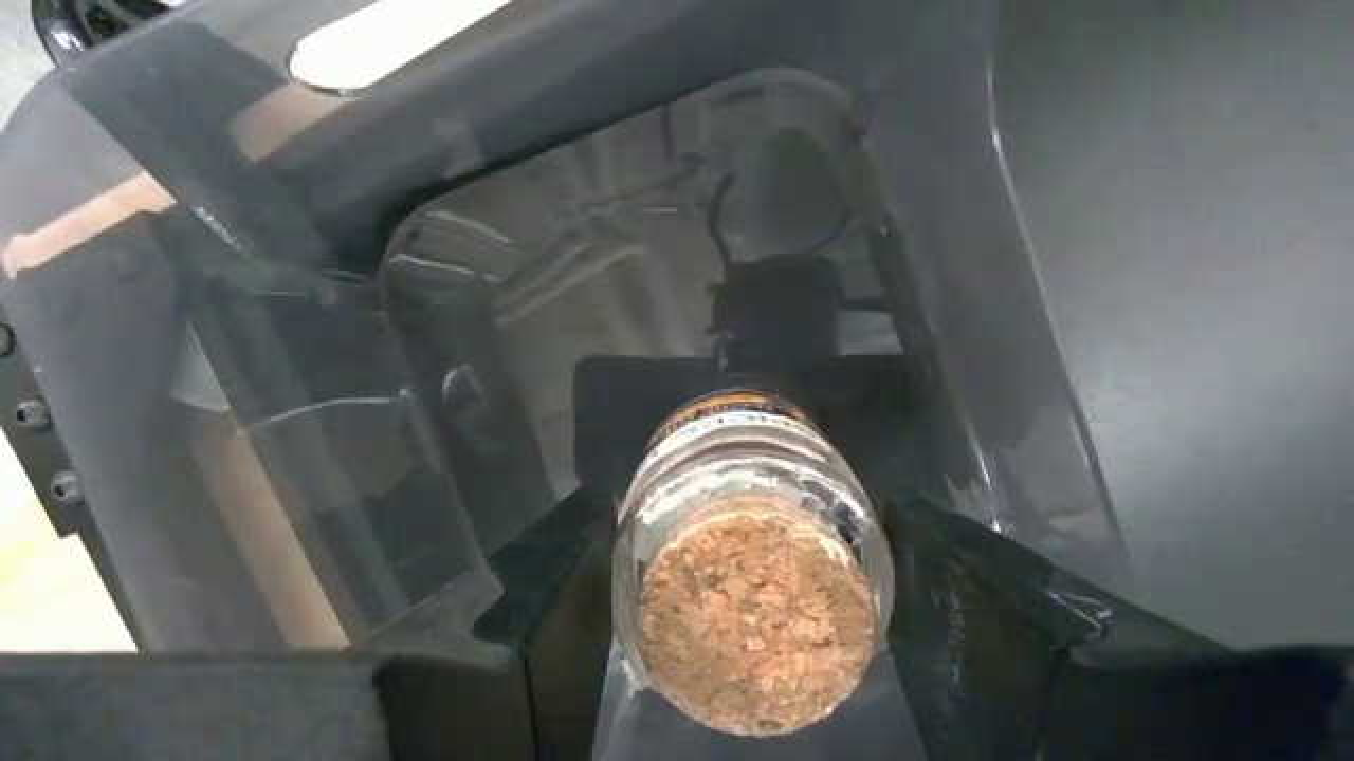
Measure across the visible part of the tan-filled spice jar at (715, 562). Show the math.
Real size ≈ 3.6 cm
Endpoints: (614, 562), (891, 562)
Size in the image = 891 - 614 = 277 px
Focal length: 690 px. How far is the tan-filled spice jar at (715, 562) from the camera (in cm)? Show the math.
Distance from the camera = focal length * real size / size in the image = 690 * 3.6 / 277 = 9.0 cm
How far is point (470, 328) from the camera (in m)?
0.172
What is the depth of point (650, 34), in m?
0.141
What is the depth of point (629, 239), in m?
0.165
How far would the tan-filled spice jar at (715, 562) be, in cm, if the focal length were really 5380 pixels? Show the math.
Distance from the camera = focal length * real size / size in the image = 5380 * 3.6 / 277 = 69.9 cm
